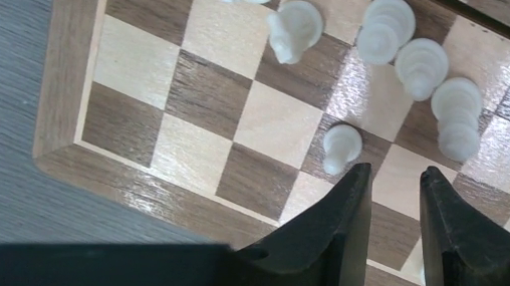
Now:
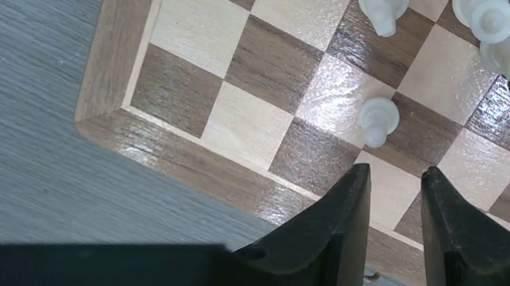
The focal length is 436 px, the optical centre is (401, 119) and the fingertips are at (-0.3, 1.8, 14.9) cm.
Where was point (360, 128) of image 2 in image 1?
[296, 149]
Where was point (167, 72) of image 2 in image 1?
[112, 107]
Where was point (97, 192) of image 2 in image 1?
[68, 223]
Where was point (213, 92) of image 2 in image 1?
[156, 124]
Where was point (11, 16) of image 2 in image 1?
out of view
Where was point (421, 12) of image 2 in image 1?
[337, 37]
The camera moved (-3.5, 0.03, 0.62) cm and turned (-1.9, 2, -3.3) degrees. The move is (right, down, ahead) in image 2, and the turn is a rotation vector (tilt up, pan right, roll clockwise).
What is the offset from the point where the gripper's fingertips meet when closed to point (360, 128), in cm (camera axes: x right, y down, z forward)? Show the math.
Match in image 1: (296, 149)
Lens distortion: small
With the camera's turn undone = (296, 149) rotated by (1.9, -2, 3.3) degrees = (279, 128)
Parallax in x = 279 - 360 = -81 px
Pixels from centre = 279 - 401 = -122 px
Depth = (focal length × move right - pixels from centre × move ahead) / parallax = (436 × (-3.5) - (-122) × 0.62) / (-81) = (-1526 - (-75.64)) / (-81) = -1450.36 / (-81) = 17.9 cm
Right of the camera = (x - centre x) × depth / focal length = (360 - 401) × 17.9 / 436 = -1.7 cm
Down from the camera = (y - centre y) × depth / focal length = (128 - 119) × 17.9 / 436 = 0.4 cm
Offset = (right, down, depth) - fingertips = (-1.7, 0.4, 17.9) - (-0.3, 1.8, 14.9) = (-1.4, -1.4, 3.0) cm
If I closed now, would that point be between the fingertips? no
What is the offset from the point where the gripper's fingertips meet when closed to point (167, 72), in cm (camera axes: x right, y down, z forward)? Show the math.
Match in image 1: (112, 107)
Lens distortion: small
With the camera's turn undone = (112, 107) rotated by (1.9, -2, 3.3) degrees = (91, 75)
Parallax in x = 91 - 167 = -76 px
Pixels from centre = 91 - 401 = -310 px
Depth = (focal length × move right - pixels from centre × move ahead) / parallax = (436 × (-3.5) - (-310) × 0.62) / (-76) = (-1526 - (-192.2)) / (-76) = -1333.8 / (-76) = 17.6 cm
Right of the camera = (x - centre x) × depth / focal length = (167 - 401) × 17.6 / 436 = -9.4 cm
Down from the camera = (y - centre y) × depth / focal length = (72 - 119) × 17.6 / 436 = -1.9 cm
Offset = (right, down, depth) - fingertips = (-9.4, -1.9, 17.6) - (-0.3, 1.8, 14.9) = (-9.1, -3.7, 2.7) cm
If I closed now, would that point be between the fingertips? no
